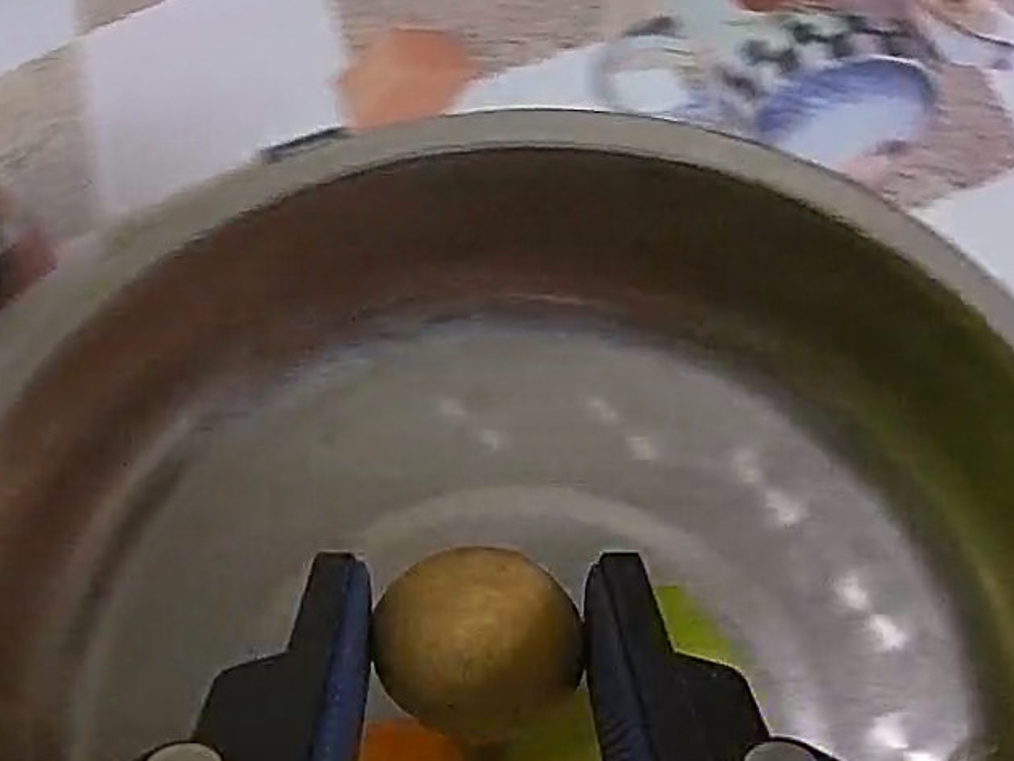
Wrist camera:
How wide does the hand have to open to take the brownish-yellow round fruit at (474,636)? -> About 2.4 cm, judging by the image.
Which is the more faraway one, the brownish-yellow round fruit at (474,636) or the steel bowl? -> I think the steel bowl.
